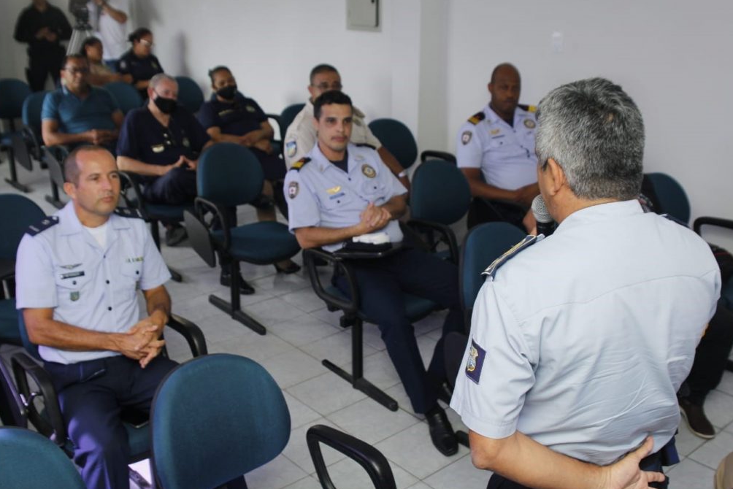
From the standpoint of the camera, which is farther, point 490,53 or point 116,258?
point 490,53

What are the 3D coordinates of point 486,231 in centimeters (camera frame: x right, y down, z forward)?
(50, -5, 296)

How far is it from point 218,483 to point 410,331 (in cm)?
135

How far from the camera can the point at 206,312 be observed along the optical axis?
167 inches

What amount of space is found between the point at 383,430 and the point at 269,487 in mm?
582

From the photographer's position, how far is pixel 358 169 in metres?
3.67

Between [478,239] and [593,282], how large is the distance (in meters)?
1.70

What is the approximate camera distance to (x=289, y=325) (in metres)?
4.06

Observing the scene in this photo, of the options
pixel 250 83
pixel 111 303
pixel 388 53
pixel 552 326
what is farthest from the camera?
pixel 250 83

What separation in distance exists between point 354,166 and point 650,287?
8.23 feet

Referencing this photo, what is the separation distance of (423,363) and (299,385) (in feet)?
2.02

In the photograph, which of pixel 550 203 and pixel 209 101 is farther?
pixel 209 101

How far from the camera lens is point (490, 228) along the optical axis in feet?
9.78

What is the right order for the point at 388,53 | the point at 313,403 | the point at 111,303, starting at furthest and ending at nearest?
the point at 388,53 > the point at 313,403 > the point at 111,303

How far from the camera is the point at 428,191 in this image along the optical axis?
399 cm

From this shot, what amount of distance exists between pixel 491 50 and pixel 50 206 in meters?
3.80

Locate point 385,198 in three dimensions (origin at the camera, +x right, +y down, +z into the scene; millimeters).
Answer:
(98, -244, 3756)

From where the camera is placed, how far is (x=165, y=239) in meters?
5.32

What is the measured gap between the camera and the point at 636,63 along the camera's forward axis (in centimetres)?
410

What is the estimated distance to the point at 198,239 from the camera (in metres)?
4.05

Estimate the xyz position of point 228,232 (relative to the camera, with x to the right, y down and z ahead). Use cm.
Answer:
(-76, -7, 394)

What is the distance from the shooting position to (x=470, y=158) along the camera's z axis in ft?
14.9

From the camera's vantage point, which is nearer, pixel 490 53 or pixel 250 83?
pixel 490 53
